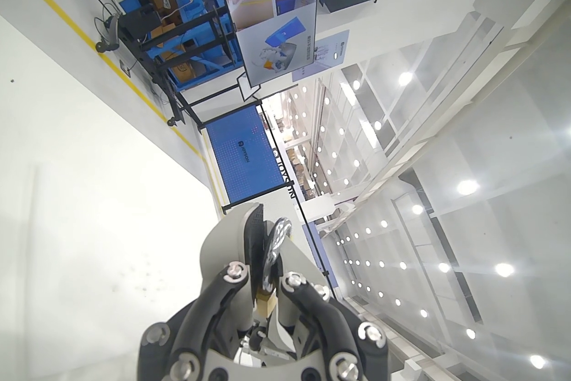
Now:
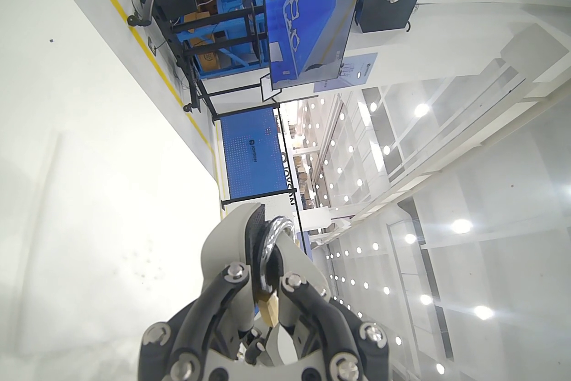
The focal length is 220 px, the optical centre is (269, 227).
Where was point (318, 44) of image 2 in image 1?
[287, 33]
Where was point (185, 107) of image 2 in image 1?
[168, 122]
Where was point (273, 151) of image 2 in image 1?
[264, 148]
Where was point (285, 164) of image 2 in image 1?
[278, 159]
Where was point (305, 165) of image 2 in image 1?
[299, 156]
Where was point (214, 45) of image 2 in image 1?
[185, 55]
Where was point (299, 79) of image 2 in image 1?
[275, 71]
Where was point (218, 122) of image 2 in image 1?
[204, 130]
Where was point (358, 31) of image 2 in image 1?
[326, 12]
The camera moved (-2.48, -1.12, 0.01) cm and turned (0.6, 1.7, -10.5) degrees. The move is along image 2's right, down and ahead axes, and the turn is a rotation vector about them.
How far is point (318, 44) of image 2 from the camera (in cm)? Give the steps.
In image 1: (287, 33)
Lens distortion: too large to triangulate
Estimated depth ≈ 201.2 cm
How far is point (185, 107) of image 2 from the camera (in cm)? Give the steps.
In image 1: (168, 122)
Lens distortion: small
Corrected for the turn = (168, 122) rotated by (-0.6, -1.7, 10.5) degrees = (182, 106)
Shift in x = 182 - 185 = -3 px, too small to triangulate
Estimated depth ≈ 228.4 cm
